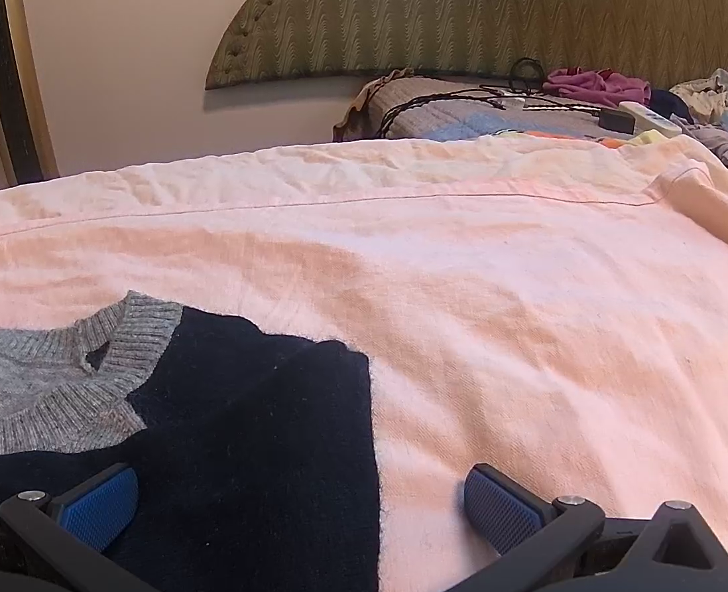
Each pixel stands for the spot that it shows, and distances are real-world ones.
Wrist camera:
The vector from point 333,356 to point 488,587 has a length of 4.6 in.
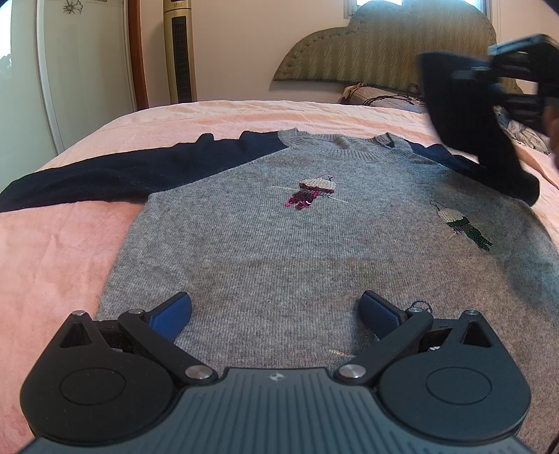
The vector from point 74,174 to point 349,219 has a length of 12.6 in.
